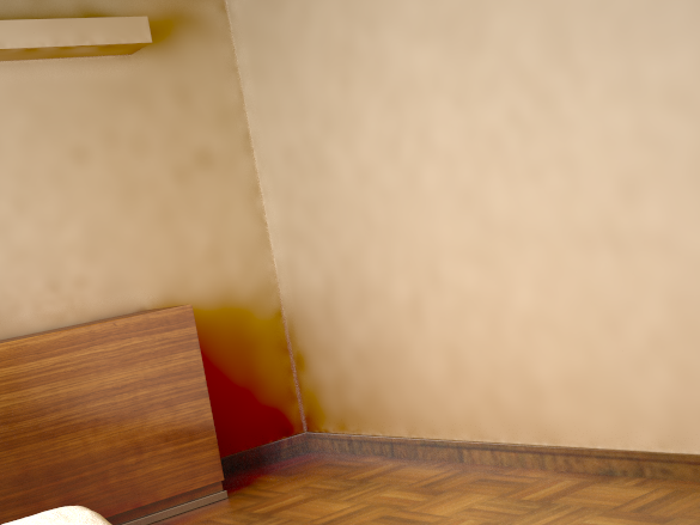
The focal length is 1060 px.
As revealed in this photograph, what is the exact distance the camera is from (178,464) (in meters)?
4.66

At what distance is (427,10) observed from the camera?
4450 millimetres

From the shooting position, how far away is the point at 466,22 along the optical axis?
430 centimetres

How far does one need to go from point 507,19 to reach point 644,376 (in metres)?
1.44

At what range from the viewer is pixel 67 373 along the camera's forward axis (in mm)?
4377

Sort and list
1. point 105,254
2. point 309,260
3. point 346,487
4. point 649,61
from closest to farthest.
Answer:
point 649,61 < point 346,487 < point 105,254 < point 309,260

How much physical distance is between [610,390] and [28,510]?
2.34m

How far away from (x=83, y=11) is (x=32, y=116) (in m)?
0.61

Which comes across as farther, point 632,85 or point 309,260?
point 309,260

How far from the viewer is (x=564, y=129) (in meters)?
4.01

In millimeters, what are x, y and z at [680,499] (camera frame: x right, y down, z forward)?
(1094, 787, 3642)

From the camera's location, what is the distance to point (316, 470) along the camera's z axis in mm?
5073

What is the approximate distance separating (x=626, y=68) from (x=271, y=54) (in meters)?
2.13

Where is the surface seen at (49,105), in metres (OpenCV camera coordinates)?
(-1.43, -0.74, 4.91)

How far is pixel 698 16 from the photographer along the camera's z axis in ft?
11.5

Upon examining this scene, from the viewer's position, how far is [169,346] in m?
4.69

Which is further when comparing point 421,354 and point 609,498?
point 421,354

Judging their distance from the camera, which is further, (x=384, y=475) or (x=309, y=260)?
(x=309, y=260)

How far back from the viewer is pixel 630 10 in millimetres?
3710

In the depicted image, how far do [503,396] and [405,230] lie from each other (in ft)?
2.81

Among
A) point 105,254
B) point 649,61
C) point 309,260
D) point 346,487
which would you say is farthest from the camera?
point 309,260

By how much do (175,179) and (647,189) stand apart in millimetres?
2450

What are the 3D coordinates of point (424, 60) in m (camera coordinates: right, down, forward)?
(0.31, -0.86, 4.51)
